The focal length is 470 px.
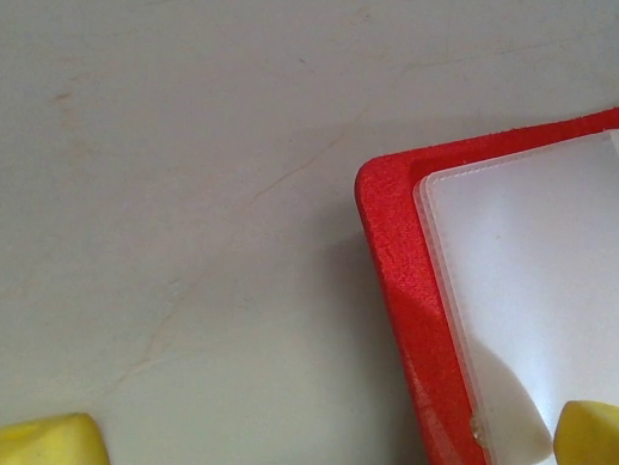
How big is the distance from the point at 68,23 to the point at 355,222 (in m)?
0.07

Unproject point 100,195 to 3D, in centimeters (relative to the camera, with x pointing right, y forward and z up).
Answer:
(-4.3, 9.7, 0.8)

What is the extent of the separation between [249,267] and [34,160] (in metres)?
0.05

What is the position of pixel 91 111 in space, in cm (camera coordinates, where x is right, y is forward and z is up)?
(-4.6, 9.9, 2.5)

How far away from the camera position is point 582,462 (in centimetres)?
8.2

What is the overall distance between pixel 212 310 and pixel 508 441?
67 mm

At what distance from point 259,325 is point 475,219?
0.171 ft

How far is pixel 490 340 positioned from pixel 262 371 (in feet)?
0.16

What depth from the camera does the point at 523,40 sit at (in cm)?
12.1

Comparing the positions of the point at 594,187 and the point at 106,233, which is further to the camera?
the point at 594,187

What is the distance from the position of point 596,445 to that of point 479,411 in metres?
0.02

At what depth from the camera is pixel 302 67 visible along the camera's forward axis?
0.11 m

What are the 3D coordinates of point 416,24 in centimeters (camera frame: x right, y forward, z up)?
(2.6, 11.6, 5.1)

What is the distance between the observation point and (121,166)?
0.10 m

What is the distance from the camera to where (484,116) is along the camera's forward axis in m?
0.12

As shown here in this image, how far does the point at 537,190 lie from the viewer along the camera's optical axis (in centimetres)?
11.0

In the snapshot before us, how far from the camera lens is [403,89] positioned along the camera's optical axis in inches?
4.45

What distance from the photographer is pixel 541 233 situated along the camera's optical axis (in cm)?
10.9

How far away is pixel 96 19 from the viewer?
0.10 m

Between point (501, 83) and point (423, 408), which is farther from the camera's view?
point (501, 83)
